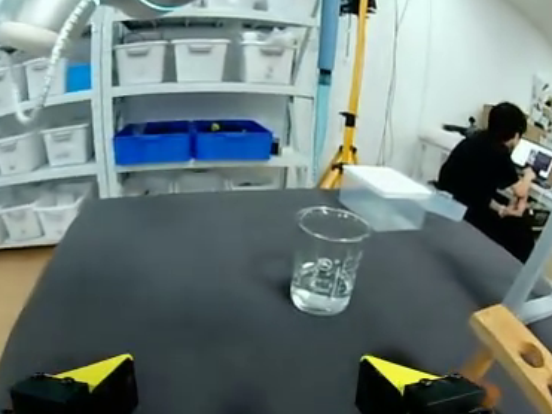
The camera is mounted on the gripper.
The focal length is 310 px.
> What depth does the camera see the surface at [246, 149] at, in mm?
approximately 1656 millimeters
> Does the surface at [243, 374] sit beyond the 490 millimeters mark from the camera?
no
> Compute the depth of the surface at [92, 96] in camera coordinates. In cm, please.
approximately 136.6 centimeters
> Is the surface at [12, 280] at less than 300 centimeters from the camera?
yes
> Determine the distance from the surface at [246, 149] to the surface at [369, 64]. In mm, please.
approximately 1319 millimeters
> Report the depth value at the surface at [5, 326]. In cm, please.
approximately 98.2 centimeters
